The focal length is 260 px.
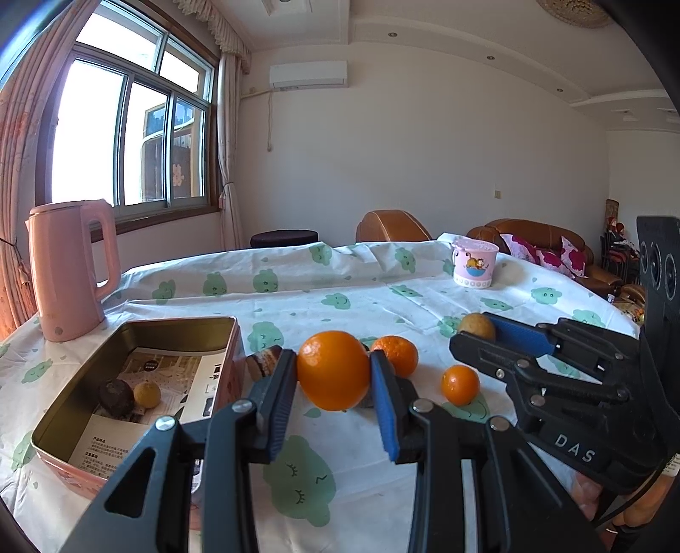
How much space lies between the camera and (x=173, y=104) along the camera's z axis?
1261mm

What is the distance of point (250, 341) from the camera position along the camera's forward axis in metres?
0.29

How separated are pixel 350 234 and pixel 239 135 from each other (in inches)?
61.65

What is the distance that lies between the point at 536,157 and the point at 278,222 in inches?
126.21

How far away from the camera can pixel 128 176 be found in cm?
108.1

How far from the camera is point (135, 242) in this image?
113.5cm

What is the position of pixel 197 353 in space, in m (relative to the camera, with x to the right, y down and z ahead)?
(-0.150, 0.070, 0.256)

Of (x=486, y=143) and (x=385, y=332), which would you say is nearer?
(x=385, y=332)

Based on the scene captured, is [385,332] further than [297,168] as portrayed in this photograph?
No

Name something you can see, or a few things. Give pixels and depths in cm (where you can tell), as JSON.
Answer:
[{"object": "pink kettle", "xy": [70, 268]}, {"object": "open metal tin", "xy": [232, 336], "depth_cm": 21.3}, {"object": "pink lidded cup", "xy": [474, 268], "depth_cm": 44.8}, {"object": "brown fruit", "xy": [476, 326], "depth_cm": 13.5}, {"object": "dark fruit", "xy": [116, 394]}]

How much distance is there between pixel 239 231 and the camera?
2.30 m

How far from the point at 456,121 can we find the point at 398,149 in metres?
0.78

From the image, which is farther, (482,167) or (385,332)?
(482,167)

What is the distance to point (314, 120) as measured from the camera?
7.107 ft

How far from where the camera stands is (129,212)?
3.630 ft

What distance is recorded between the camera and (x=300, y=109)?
2.12 m

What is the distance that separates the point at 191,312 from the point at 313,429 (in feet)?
0.89

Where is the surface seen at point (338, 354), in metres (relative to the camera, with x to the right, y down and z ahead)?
(0.003, 0.027, 0.109)
